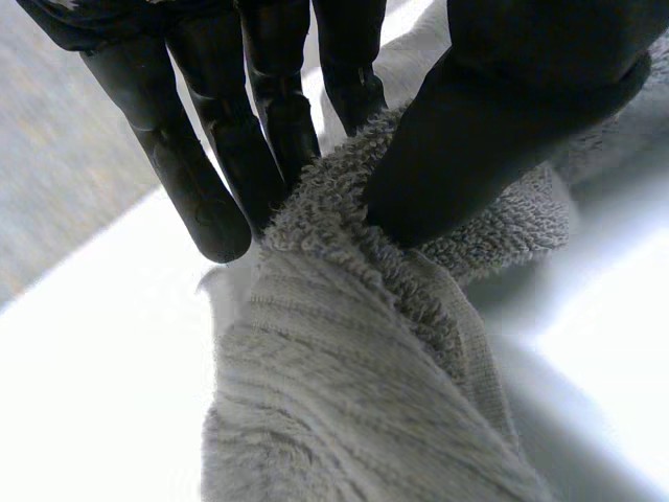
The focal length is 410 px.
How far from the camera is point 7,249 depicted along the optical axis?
0.556 m

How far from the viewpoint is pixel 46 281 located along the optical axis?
55.3 centimetres

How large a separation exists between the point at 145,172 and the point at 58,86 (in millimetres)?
146

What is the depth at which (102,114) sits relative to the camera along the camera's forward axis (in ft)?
1.820

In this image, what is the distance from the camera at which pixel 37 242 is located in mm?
569

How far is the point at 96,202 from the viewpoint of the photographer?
58.7 centimetres

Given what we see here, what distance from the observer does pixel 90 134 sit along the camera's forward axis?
55.6 centimetres

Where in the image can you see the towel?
(345,355)

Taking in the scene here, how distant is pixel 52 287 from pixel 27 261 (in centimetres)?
8.7

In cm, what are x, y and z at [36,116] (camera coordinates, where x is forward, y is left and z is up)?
(52.2, 38.5, 17.7)

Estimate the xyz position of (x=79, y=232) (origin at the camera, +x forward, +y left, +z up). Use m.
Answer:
(0.590, 0.370, 0.032)

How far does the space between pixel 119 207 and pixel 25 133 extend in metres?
0.142

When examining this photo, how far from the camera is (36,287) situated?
0.558m

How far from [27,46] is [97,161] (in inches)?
5.91

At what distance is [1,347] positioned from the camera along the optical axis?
46.0cm
